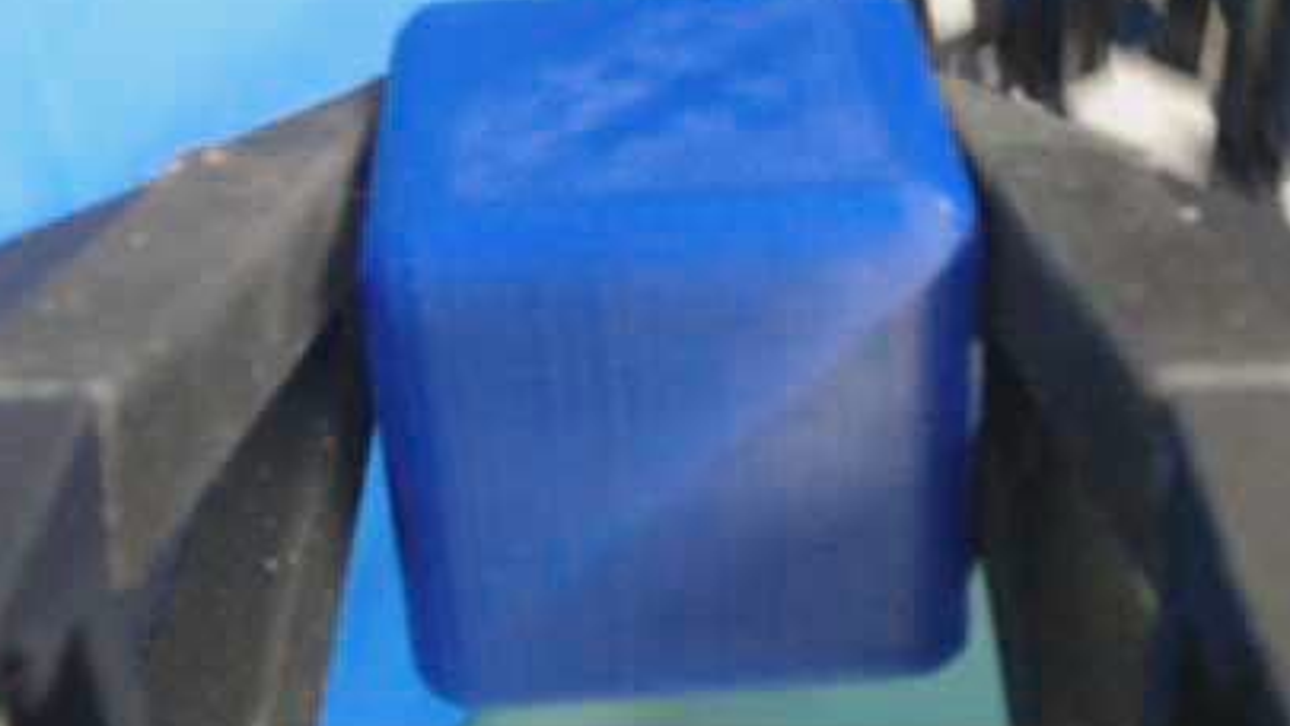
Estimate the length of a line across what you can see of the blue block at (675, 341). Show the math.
Real size ≈ 3.7 cm
Edges: (367, 363), (980, 321)
Size in pixels = √((980 − 367)² + (363 − 321)²) = 614 px
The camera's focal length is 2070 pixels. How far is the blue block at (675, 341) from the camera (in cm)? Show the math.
Depth = focal length × real size ÷ size in pixels = 2070 × 3.7 ÷ 614 = 12.5 cm
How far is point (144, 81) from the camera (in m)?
0.465
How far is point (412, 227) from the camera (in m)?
0.121
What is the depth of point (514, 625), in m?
0.130
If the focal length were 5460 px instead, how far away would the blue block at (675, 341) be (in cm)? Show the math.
Depth = focal length × real size ÷ size in pixels = 5460 × 3.7 ÷ 614 = 32.9 cm
